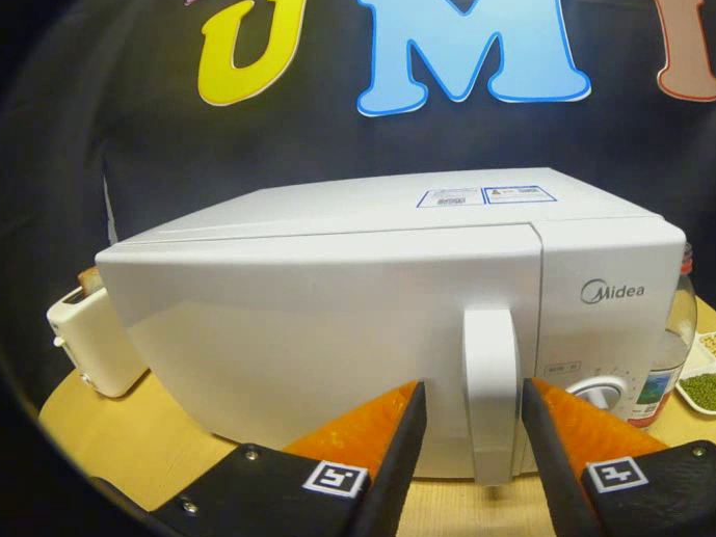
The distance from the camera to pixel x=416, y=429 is 115 mm.
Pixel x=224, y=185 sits 625 mm from the camera.
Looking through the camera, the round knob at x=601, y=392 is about 125 mm away.
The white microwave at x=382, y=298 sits 132 mm from the camera.
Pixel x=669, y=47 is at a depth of 227 mm.
